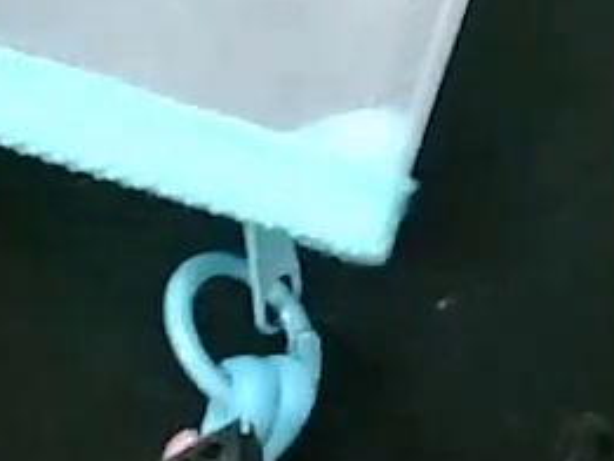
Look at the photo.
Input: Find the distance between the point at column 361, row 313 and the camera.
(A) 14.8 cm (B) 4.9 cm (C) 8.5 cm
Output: (A)
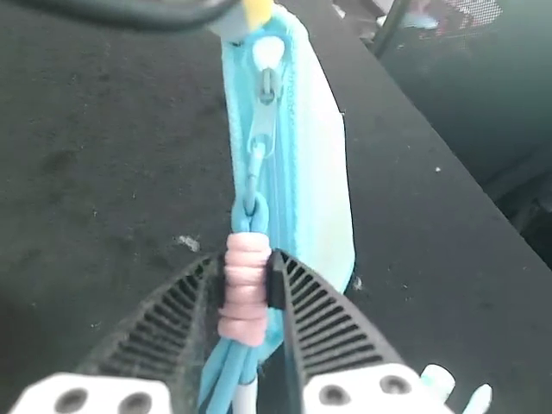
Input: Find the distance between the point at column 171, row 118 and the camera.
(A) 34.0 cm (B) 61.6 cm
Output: (A)
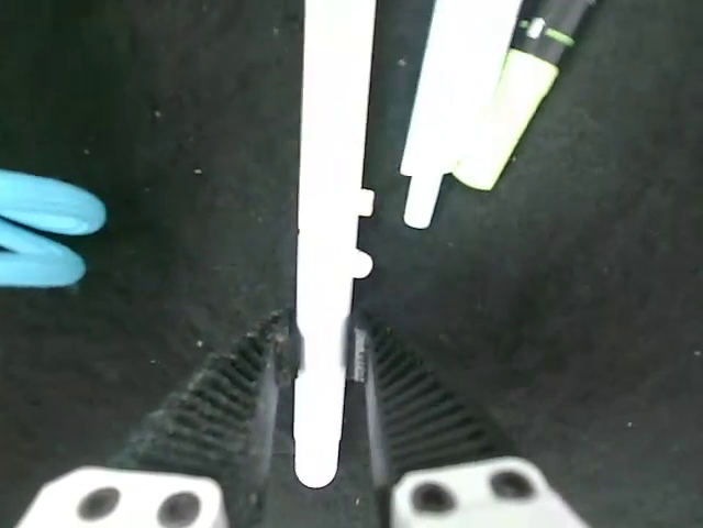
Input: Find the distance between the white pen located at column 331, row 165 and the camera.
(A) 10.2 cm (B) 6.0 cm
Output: (A)
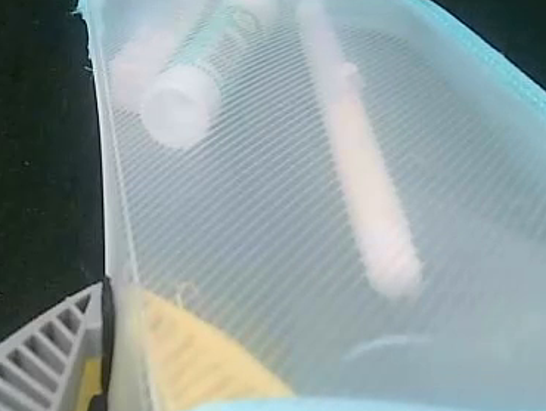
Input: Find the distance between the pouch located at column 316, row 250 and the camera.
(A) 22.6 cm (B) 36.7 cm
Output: (A)
